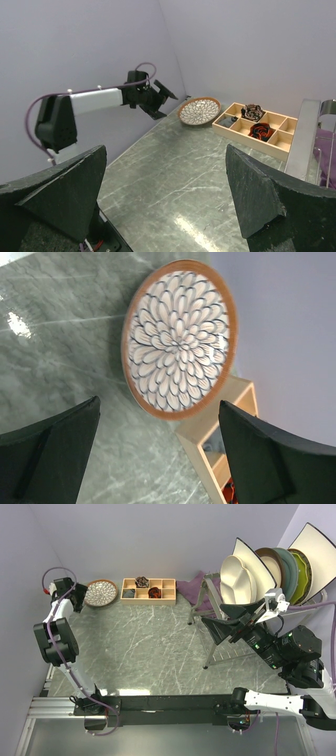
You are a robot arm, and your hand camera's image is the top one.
Along the approach direction, how far must the gripper still advance to reach the rack leg at (x=304, y=136)?
[A] 0.012 meters [B] 0.025 meters [C] 0.054 meters
Answer:
[C]
Looking at the image, how far left or right of the fingertips is the rack leg at (x=304, y=136)?
[A] 0.151 meters right [B] 0.151 meters left
Answer:
[A]
